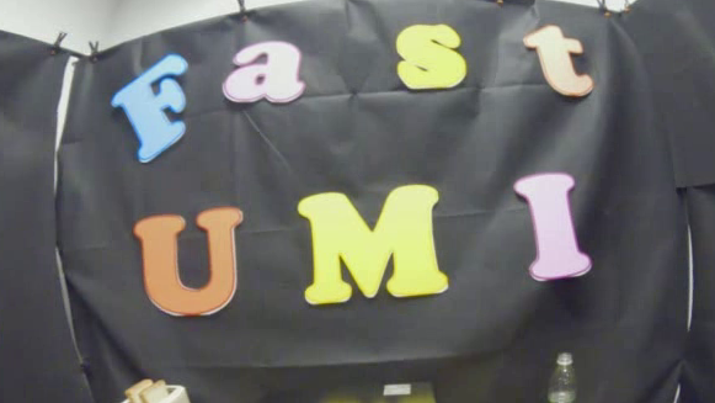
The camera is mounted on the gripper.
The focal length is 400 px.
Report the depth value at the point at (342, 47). 111.3 cm.
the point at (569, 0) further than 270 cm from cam No.
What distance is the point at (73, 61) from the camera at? 106.4 cm.
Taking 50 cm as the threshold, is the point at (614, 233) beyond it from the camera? Yes.
